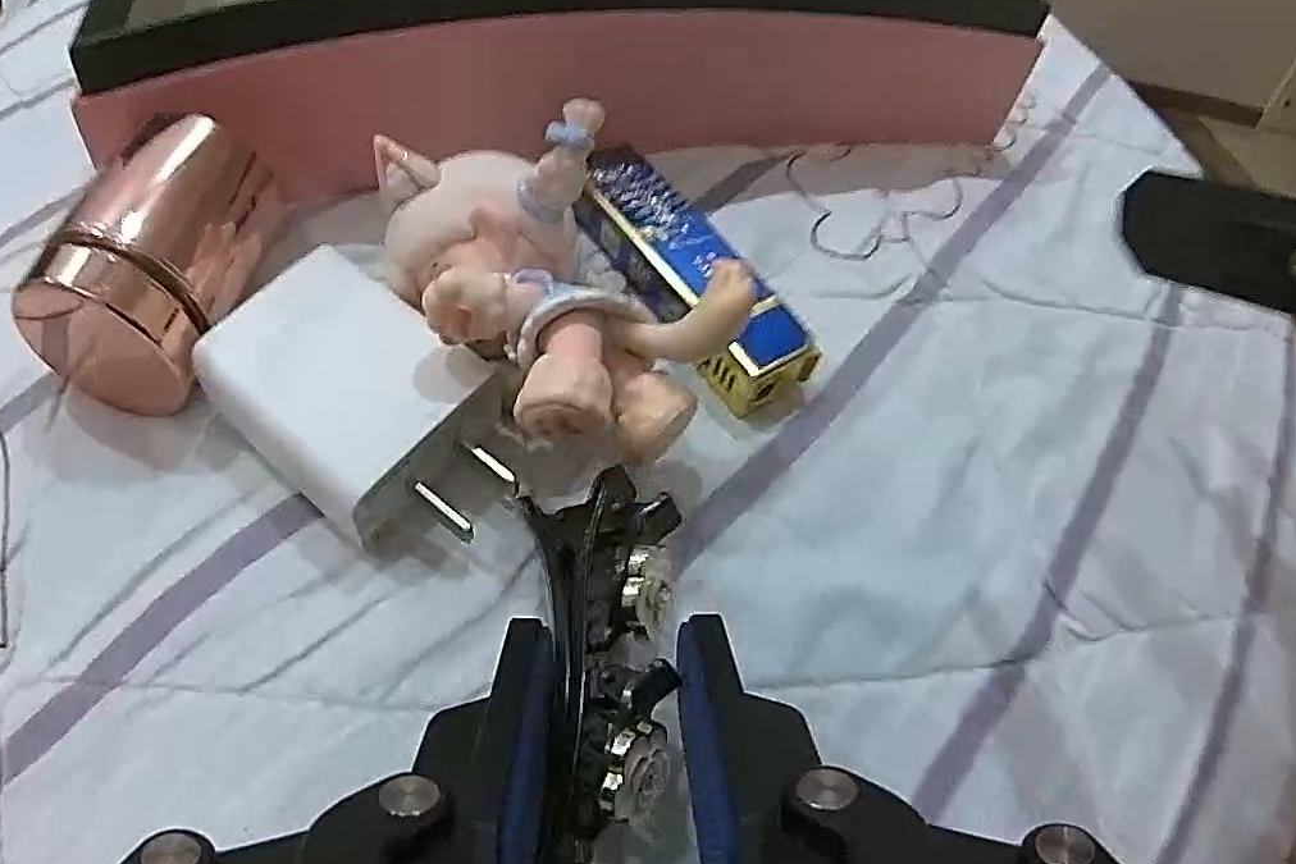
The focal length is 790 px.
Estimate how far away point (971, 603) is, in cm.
15.2
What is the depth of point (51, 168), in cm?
18.6
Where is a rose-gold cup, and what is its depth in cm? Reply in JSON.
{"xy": [159, 246], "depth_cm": 13.4}
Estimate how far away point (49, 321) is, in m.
0.13
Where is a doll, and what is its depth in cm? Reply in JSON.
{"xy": [479, 241], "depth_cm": 14.4}
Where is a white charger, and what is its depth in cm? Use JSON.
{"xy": [337, 379], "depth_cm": 13.9}
